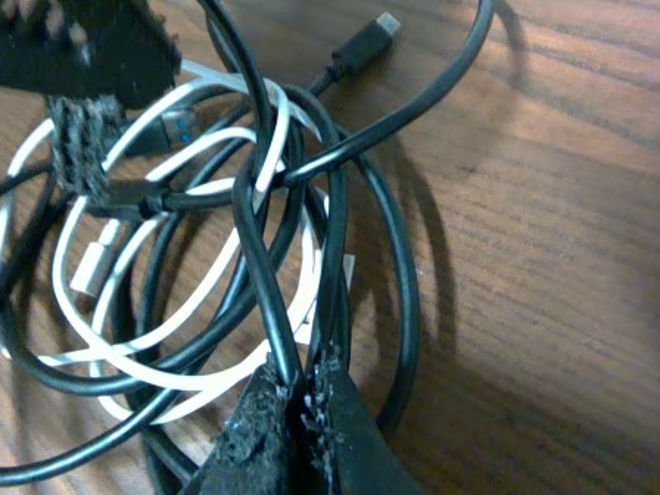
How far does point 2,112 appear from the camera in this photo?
22.8cm

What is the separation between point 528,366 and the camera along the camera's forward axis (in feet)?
0.39

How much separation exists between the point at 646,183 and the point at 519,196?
3.1 centimetres

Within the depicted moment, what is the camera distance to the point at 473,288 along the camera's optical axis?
0.13 m

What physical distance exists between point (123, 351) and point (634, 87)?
6.57 inches

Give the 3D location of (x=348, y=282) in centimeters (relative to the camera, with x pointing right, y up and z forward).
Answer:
(0.5, -1.0, 13.9)

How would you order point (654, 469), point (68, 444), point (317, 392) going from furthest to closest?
point (68, 444)
point (654, 469)
point (317, 392)

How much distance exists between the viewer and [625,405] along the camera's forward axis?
110mm

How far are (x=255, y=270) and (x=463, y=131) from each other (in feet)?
0.30

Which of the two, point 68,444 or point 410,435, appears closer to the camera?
point 410,435

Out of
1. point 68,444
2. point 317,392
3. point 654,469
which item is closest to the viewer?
point 317,392

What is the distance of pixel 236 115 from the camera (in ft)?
0.52

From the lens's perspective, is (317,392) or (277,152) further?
(277,152)

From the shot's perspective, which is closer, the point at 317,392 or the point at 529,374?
the point at 317,392

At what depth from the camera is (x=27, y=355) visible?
138mm

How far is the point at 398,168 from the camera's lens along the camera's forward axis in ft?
0.50

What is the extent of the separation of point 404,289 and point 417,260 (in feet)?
0.06

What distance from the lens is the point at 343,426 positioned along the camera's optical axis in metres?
0.07

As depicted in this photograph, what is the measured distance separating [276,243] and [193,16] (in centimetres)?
15.5

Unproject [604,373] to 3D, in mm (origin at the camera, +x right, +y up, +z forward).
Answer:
(62, -29, 114)

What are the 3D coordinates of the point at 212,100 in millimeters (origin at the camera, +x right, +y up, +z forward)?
(-47, 58, 186)

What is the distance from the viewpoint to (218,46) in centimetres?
19.8

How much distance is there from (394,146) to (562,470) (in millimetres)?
99
